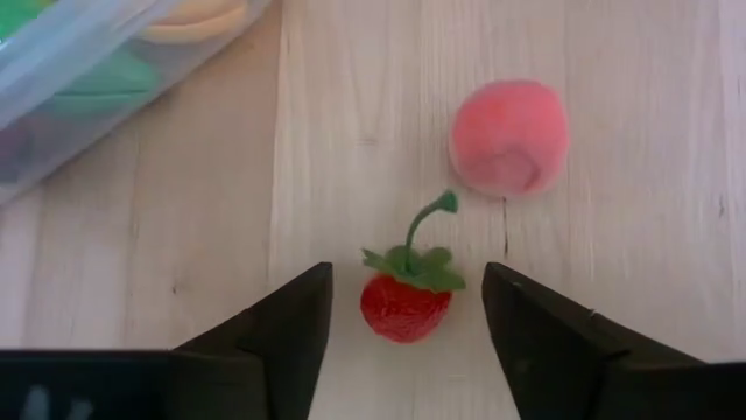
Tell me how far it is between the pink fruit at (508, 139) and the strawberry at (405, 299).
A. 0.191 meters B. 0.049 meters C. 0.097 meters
B
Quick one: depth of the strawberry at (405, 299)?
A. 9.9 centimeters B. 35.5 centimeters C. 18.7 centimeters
A
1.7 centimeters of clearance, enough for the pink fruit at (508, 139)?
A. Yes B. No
B
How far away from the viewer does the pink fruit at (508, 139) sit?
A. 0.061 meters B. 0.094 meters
B
